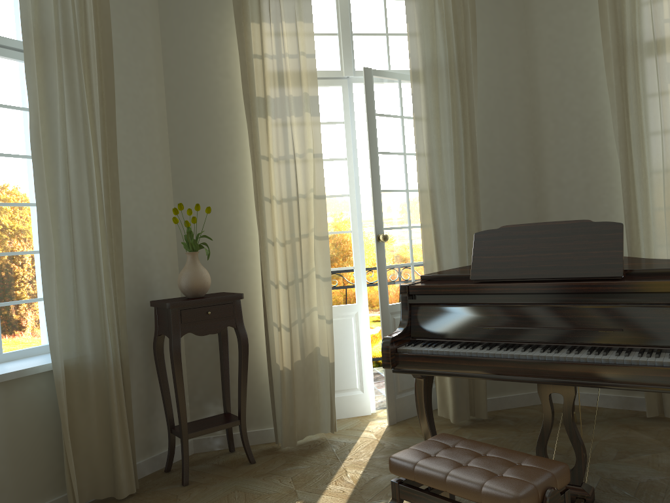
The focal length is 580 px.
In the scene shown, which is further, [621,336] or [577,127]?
[577,127]

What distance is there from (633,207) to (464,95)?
1.44 meters

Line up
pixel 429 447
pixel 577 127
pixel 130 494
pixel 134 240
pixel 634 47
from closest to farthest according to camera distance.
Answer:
pixel 429 447 < pixel 130 494 < pixel 134 240 < pixel 634 47 < pixel 577 127

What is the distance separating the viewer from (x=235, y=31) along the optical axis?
163 inches

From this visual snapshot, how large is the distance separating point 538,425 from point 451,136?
218 cm

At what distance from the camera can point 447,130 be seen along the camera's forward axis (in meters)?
4.30

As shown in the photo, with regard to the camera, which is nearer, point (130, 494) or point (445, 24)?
point (130, 494)

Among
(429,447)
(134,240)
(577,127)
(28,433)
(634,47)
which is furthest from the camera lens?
(577,127)

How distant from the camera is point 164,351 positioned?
155 inches

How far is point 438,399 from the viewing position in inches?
168

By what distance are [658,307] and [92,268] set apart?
2.88 m

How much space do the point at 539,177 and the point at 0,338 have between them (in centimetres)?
393

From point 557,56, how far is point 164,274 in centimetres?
337

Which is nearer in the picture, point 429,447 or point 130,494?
point 429,447

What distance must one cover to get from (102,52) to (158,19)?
0.74 meters

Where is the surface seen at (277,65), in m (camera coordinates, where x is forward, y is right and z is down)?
(4.00, -0.40, -1.28)

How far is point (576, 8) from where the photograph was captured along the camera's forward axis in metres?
4.40

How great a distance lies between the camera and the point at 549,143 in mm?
4558

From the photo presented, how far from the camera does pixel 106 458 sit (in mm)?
3355

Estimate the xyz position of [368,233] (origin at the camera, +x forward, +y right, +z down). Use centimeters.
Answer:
(1185, 67, -37)

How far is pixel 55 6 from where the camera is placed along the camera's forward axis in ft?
10.5

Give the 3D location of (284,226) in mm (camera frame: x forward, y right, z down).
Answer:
(4024, -352, -175)

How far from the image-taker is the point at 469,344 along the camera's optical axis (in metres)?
2.89
